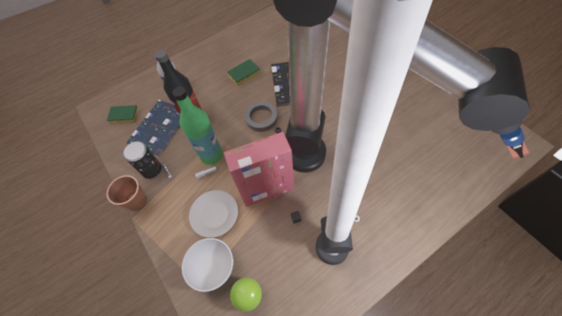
Distance of the plate at 213,214 relative to the sponge at 123,114, in cm? Digits only. 50.1
Estimate the true distance between the block at 296,217 and the book at 157,128. Report lengths in cm. Digits only. 56.6
What is the depth value of the plate at 213,214, in cm? Digits only. 91.3
